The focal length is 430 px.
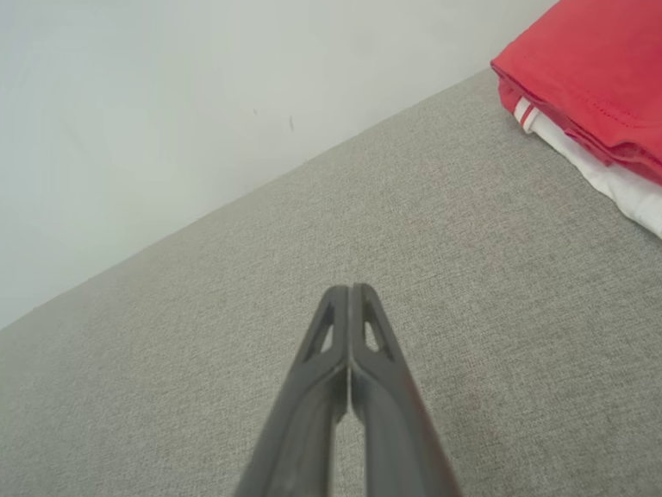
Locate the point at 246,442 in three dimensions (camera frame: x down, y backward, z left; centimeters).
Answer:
(9.4, -20.3, 4.2)

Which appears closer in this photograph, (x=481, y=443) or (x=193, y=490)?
(x=481, y=443)

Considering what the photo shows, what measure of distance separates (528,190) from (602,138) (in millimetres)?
45

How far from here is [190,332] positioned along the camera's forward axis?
11.64 inches

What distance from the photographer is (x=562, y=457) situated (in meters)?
0.13

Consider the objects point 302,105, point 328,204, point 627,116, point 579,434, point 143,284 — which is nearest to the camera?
point 579,434

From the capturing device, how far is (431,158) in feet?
1.00

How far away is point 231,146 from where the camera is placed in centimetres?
60.9

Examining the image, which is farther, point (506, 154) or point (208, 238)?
point (208, 238)

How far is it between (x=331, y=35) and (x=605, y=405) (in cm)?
50.6

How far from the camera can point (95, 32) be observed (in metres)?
0.53

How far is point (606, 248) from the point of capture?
0.582 ft

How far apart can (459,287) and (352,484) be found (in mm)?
102

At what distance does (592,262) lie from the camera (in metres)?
0.18

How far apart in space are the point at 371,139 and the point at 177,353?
250mm

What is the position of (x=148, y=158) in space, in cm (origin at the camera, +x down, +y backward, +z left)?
(-12.4, -62.2, 25.3)

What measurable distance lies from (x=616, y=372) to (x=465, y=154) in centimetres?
17.9

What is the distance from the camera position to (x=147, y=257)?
0.47 m

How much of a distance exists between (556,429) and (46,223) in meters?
0.76

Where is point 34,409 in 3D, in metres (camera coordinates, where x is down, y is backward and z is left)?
(0.127, -0.336, 0.234)

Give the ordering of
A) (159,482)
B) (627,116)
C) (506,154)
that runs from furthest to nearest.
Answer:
(506,154), (159,482), (627,116)

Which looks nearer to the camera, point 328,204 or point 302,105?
point 328,204

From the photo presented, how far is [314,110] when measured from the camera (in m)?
0.58
